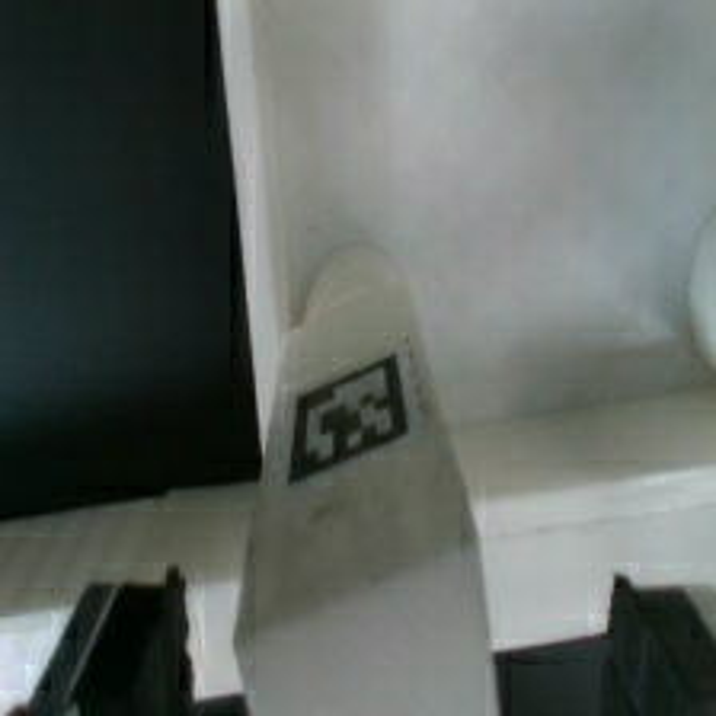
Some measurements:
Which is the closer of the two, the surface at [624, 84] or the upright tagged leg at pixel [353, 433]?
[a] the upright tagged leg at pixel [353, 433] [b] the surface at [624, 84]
a
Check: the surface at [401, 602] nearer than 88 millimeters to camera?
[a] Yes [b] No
a
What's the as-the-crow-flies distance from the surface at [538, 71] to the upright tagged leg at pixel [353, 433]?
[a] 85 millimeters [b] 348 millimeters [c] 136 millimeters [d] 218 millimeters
a
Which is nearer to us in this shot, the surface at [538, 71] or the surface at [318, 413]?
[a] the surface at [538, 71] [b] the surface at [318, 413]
b
